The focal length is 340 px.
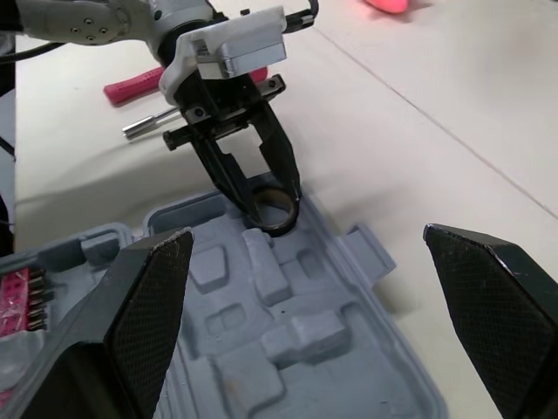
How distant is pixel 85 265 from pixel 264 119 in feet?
0.537

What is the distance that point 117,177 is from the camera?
302 millimetres

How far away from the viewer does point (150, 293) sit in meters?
0.070

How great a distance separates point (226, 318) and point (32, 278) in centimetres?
13.2

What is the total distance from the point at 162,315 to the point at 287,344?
13.3 centimetres

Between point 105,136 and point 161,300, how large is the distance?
31.6 centimetres

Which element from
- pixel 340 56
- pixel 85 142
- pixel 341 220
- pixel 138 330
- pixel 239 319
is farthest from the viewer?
pixel 340 56

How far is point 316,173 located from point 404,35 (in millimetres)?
303

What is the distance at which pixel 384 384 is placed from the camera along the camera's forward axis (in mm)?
182

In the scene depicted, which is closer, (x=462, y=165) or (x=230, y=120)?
(x=230, y=120)

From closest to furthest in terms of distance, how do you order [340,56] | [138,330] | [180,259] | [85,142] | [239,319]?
1. [138,330]
2. [180,259]
3. [239,319]
4. [85,142]
5. [340,56]

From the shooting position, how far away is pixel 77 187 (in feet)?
0.973

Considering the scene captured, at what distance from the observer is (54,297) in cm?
22.5

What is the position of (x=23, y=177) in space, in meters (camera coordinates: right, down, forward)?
(-0.233, -0.030, 0.307)

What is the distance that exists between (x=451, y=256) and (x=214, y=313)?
0.160 metres

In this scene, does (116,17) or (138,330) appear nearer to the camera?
(138,330)

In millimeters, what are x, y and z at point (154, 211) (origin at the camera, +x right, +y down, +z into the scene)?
(-90, 1, 245)

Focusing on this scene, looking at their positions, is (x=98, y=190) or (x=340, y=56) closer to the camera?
(x=98, y=190)

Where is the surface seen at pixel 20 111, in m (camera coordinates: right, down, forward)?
(-0.282, -0.108, 0.368)

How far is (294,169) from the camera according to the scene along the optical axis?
0.249 meters

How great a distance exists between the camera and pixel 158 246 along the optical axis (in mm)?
78

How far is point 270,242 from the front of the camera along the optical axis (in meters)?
0.243

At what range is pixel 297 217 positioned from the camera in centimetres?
25.5
